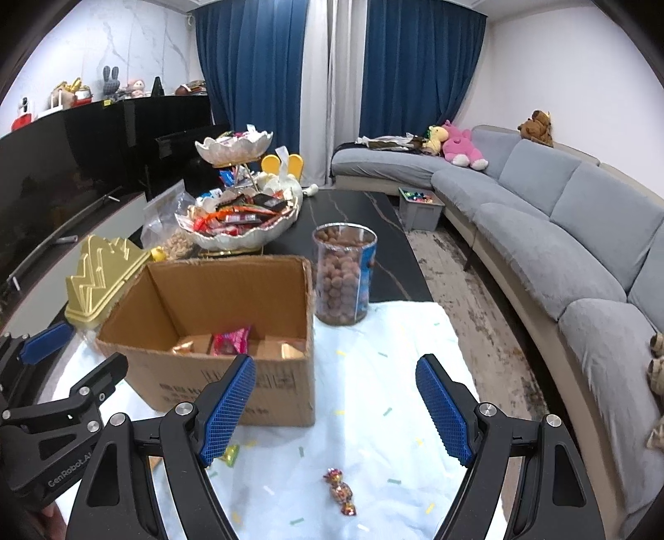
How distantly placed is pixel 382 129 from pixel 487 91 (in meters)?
1.296

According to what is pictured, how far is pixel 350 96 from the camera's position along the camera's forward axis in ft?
6.568

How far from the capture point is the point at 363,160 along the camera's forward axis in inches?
66.39

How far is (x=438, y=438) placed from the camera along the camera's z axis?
0.260m

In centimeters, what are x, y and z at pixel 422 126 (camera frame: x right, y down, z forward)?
(88.3, -162.6, 213.0)

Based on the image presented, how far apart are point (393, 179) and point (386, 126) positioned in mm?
947

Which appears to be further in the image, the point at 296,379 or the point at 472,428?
the point at 296,379

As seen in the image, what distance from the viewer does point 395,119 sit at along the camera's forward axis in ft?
6.902

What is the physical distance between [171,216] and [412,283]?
59.9cm

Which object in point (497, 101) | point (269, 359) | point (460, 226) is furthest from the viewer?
point (497, 101)

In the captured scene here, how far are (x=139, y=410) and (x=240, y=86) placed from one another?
2.702 meters

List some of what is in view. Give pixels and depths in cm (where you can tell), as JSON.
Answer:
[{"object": "green candy", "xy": [230, 454]}, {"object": "twisted-wrapper candy", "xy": [341, 491], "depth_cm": 20.2}]

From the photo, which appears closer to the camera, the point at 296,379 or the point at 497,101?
the point at 296,379

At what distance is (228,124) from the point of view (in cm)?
206.6

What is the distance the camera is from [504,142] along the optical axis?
5.094ft

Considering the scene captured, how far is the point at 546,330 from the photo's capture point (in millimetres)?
631

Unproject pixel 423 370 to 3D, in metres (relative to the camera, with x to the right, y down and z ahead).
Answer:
(0.039, 0.037, 0.105)

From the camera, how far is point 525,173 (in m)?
1.290
